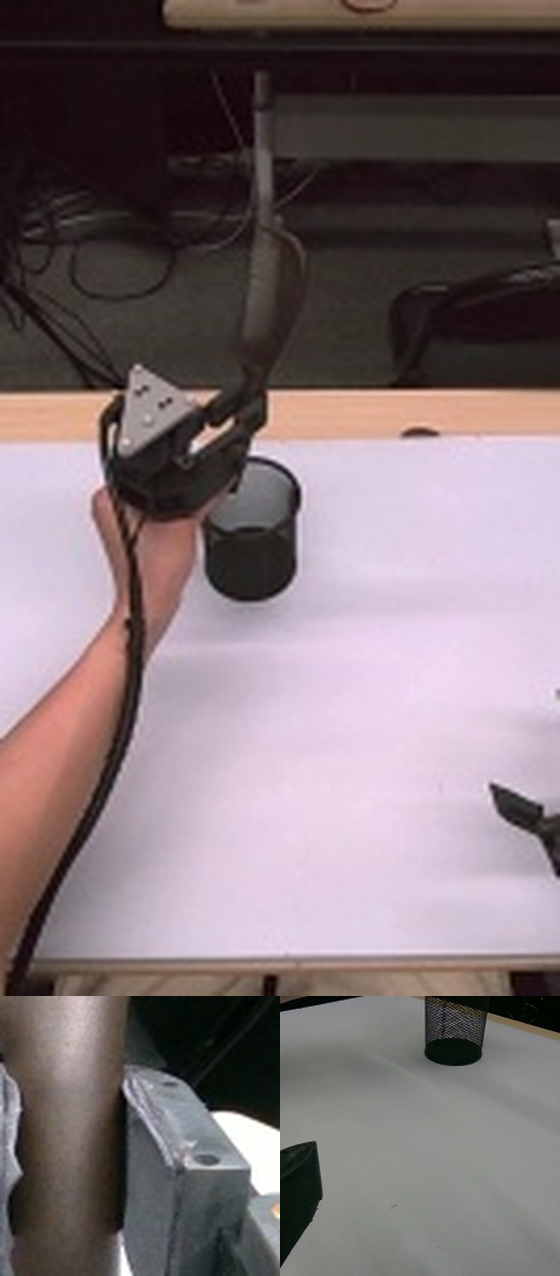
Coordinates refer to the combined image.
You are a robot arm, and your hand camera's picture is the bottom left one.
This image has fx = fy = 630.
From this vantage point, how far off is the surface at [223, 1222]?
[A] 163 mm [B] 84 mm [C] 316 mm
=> B
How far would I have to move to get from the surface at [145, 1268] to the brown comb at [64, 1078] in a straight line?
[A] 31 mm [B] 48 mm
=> A
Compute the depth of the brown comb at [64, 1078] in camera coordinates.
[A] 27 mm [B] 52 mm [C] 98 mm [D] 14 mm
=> C
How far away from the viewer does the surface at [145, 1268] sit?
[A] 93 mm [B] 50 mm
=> A
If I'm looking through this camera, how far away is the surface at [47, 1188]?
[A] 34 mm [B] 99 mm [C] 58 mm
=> B
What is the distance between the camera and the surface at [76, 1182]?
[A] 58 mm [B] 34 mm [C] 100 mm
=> C
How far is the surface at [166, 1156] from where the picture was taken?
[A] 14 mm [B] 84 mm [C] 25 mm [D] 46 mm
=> B
